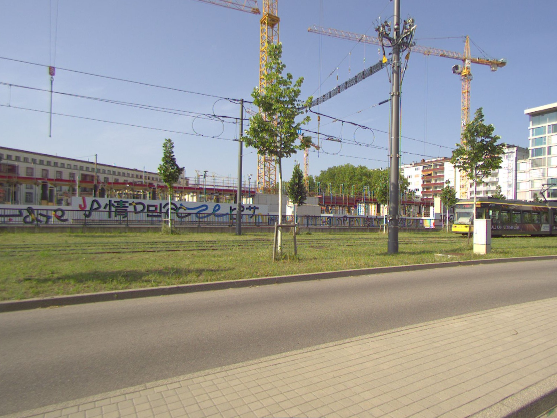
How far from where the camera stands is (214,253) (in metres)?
12.5

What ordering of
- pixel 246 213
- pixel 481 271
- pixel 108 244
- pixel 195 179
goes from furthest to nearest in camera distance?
pixel 195 179
pixel 246 213
pixel 108 244
pixel 481 271

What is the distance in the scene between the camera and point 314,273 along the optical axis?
300 inches

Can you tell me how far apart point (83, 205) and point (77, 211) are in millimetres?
709

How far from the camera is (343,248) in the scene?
14.0 m

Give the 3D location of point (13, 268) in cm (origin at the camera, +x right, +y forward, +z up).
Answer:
(-589, 786, -126)

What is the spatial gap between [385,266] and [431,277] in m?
1.16

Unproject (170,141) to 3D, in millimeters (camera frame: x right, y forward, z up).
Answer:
(-7266, 23557, 4390)

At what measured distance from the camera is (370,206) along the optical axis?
69.3m

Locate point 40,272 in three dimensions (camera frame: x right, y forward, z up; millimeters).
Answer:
(-4775, 7080, -1216)

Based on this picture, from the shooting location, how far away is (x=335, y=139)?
18808mm

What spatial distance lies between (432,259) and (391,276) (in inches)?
116

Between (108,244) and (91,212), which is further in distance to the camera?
(91,212)

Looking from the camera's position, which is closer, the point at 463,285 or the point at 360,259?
the point at 463,285

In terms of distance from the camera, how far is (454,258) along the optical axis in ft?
33.9

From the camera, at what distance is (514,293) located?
6401 millimetres

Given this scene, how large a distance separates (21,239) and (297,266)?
13.7m

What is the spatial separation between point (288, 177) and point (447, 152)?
1472cm

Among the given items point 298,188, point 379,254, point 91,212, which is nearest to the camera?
point 379,254

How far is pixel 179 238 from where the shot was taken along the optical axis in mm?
18401

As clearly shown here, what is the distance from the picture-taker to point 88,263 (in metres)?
8.66

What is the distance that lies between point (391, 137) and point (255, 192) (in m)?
37.0

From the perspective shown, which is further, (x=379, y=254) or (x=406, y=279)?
(x=379, y=254)
